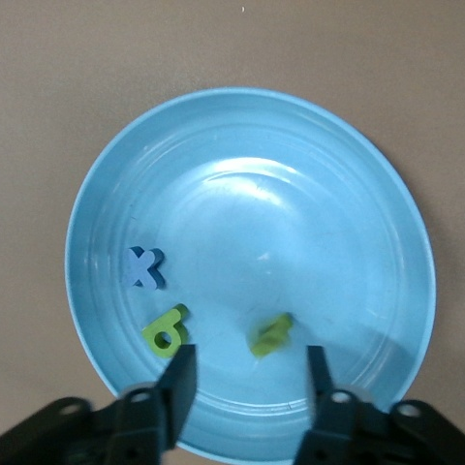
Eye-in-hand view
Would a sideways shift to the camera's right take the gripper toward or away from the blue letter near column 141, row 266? away from
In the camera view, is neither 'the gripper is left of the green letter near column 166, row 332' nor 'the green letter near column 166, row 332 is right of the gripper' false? no
